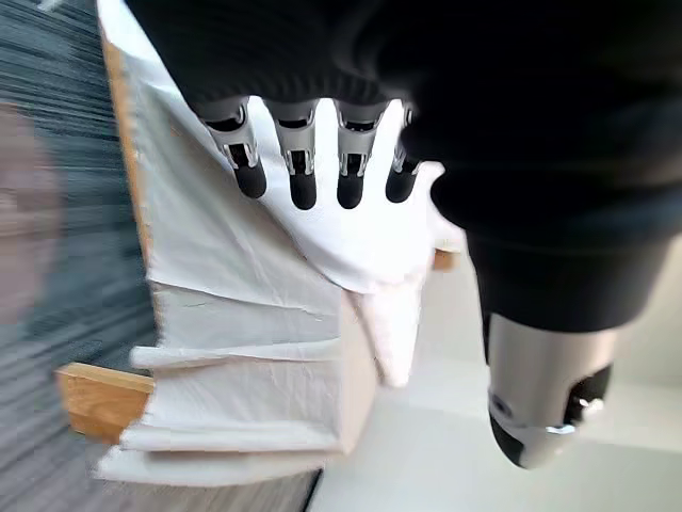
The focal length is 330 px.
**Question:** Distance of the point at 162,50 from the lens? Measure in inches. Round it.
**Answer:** 3

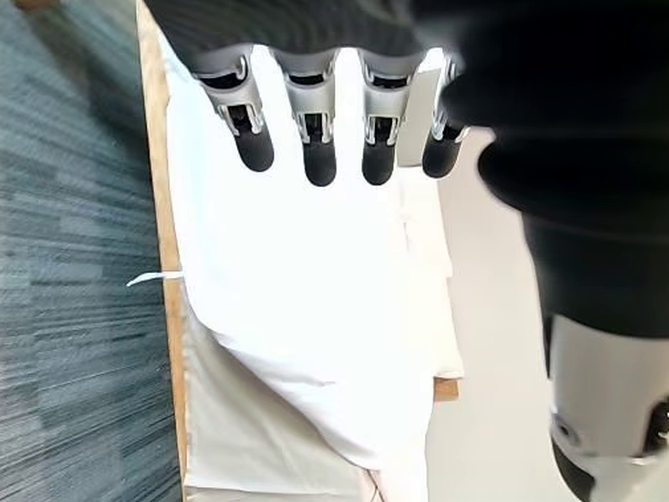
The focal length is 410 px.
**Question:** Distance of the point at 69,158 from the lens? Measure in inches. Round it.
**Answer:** 32

